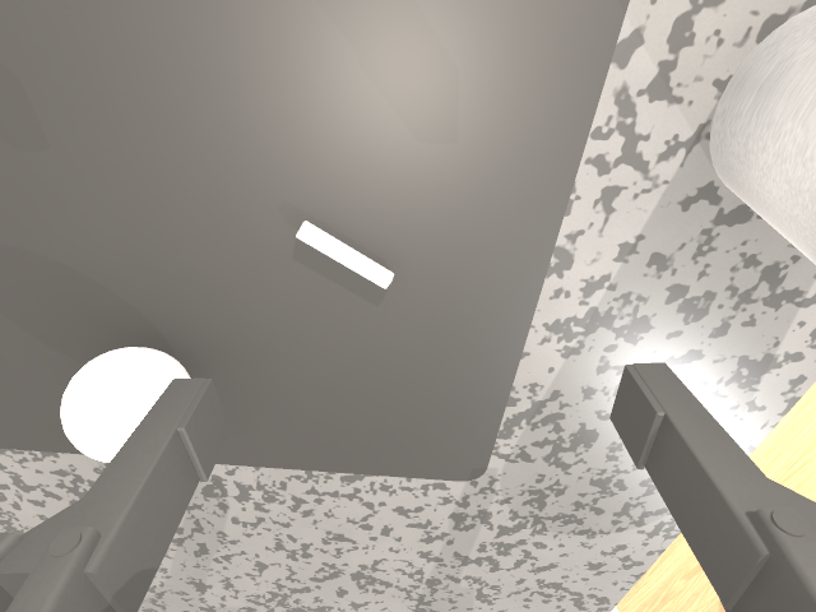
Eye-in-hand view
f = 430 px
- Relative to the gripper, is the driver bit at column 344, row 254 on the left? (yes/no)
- yes
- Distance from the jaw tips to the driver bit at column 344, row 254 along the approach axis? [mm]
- Looks like 48mm.
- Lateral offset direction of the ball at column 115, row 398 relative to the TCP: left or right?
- My answer: left.
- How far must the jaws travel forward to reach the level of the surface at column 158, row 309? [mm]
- About 56mm, forward only.
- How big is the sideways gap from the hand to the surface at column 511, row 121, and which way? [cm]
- Roughly 2.9cm to the right.
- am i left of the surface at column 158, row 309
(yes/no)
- no
